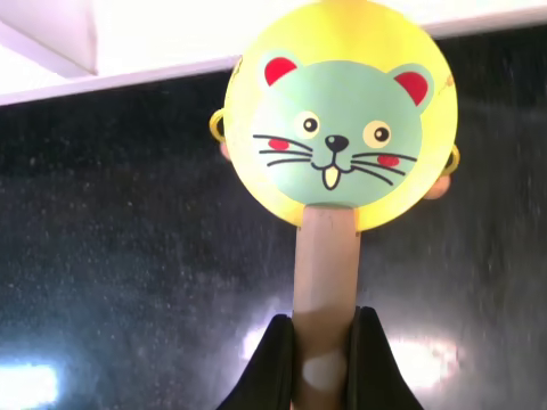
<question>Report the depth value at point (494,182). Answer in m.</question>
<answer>0.211 m.</answer>
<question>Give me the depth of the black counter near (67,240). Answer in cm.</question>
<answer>Maybe 25.1 cm.</answer>
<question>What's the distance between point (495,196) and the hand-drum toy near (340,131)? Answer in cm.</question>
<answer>17.3 cm</answer>
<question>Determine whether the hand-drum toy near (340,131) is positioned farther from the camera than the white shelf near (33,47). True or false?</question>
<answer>false</answer>
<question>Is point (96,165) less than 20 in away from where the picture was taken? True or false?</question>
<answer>true</answer>
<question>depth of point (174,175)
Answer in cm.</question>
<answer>24.2 cm from the camera.</answer>
